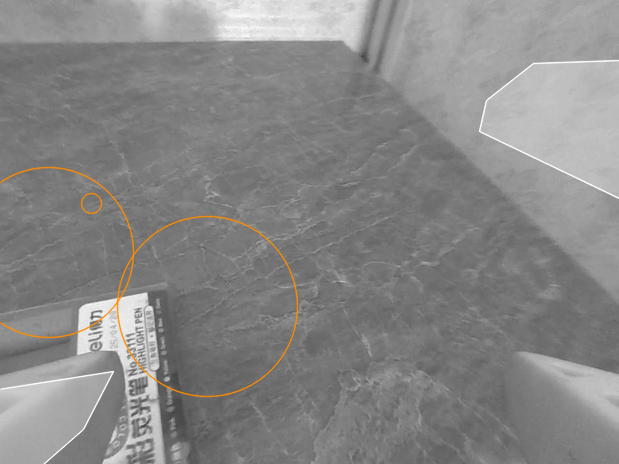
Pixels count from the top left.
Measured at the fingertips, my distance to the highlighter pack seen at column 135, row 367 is nine centimetres.
